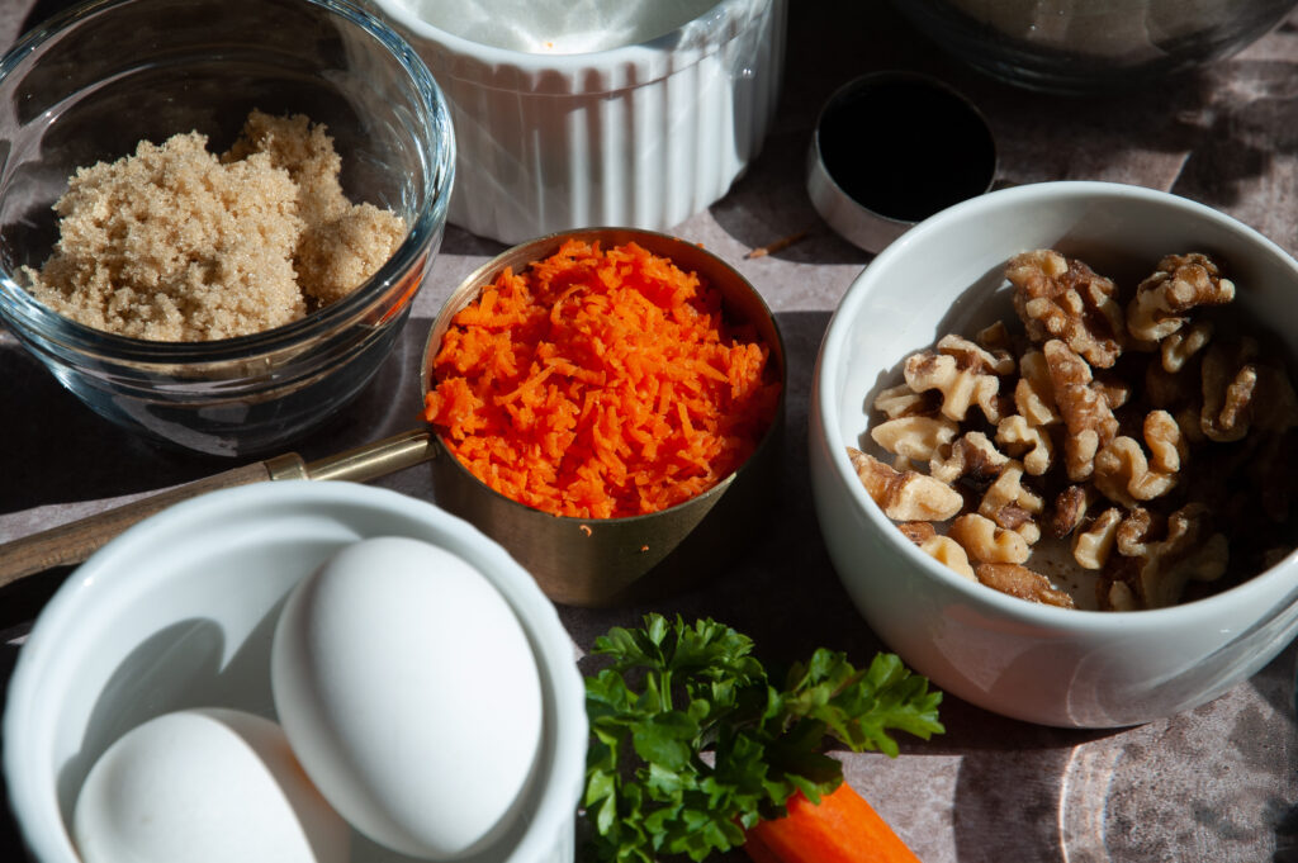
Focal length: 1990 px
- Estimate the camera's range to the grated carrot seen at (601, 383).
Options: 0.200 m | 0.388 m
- 0.388 m
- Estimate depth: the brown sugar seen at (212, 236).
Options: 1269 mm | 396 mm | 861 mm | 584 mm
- 396 mm
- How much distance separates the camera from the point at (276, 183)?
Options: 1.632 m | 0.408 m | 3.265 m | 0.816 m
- 0.408 m
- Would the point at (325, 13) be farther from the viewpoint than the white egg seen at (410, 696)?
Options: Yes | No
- Yes
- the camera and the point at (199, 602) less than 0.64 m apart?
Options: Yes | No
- Yes
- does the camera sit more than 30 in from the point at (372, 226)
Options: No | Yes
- No
